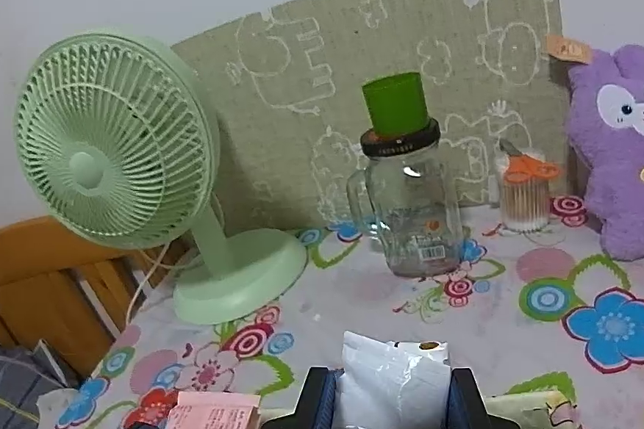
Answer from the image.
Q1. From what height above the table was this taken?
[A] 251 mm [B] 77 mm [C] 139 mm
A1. A

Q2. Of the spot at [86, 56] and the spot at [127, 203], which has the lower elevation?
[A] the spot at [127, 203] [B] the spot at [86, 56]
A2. A

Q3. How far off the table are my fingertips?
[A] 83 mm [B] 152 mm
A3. B

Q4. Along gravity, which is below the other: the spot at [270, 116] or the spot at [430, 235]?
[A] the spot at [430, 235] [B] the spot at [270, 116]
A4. A

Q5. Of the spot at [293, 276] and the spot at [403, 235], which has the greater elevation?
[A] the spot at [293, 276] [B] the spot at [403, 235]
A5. B

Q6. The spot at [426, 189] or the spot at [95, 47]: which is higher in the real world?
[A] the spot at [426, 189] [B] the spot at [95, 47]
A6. B

